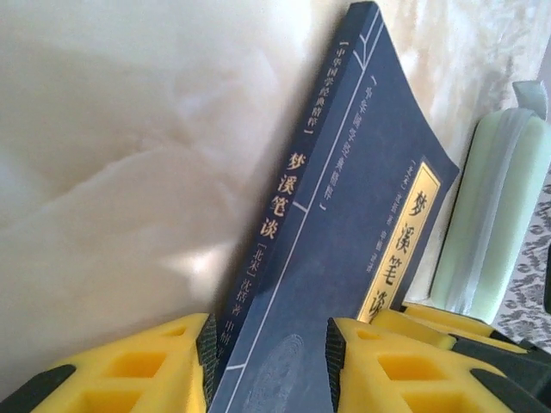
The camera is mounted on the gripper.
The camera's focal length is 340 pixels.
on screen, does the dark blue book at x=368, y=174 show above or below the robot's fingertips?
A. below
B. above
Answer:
B.
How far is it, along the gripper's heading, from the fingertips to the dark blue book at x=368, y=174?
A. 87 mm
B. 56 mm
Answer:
B.
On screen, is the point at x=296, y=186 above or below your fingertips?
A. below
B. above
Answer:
B.
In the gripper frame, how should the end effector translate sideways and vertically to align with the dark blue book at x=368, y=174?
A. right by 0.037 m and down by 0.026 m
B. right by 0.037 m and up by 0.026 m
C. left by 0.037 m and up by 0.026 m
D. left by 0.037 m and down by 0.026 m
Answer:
B.
